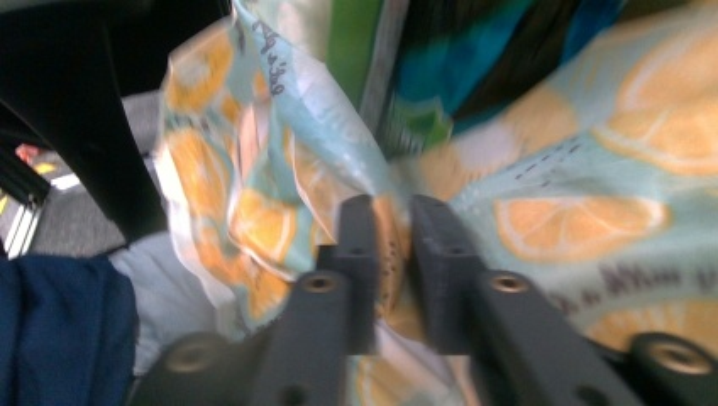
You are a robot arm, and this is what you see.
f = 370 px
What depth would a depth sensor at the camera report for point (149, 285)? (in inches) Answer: 10.6
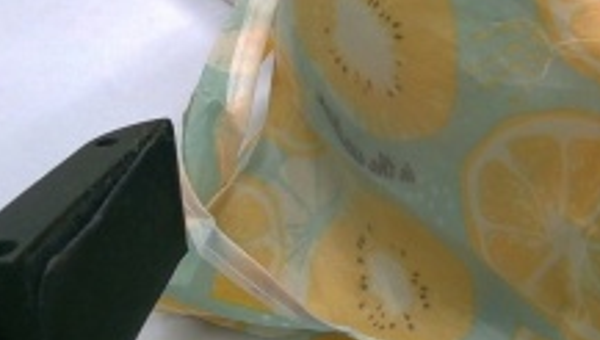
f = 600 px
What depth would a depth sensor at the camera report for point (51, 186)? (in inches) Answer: 3.1
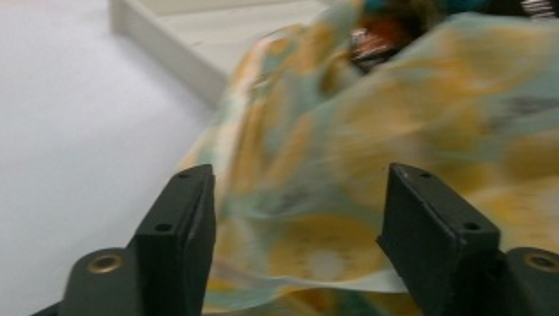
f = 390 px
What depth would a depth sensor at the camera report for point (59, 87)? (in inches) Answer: 10.2
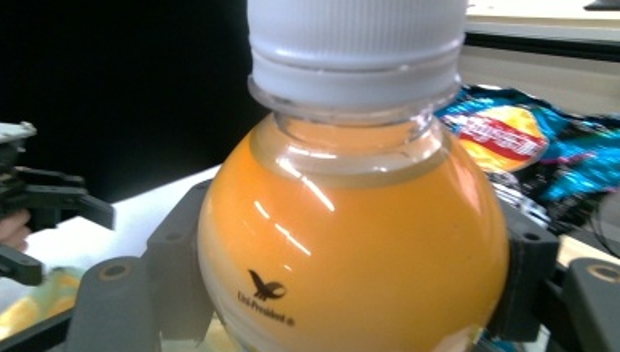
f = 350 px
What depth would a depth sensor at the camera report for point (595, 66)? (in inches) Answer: 45.7
